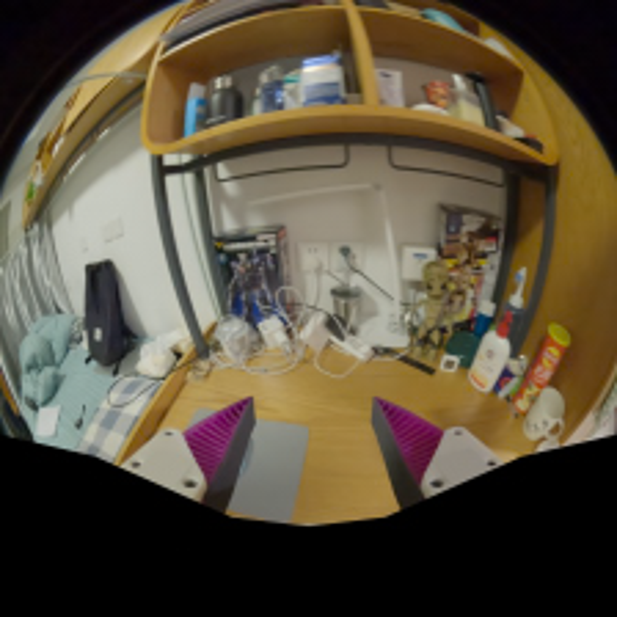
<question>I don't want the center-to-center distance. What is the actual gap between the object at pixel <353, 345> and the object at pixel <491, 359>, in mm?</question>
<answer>246 mm</answer>
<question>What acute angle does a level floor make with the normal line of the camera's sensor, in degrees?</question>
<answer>31°</answer>
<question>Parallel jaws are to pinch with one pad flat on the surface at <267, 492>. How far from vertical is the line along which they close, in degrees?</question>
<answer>0°</answer>
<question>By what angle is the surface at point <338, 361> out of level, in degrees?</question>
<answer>0°</answer>
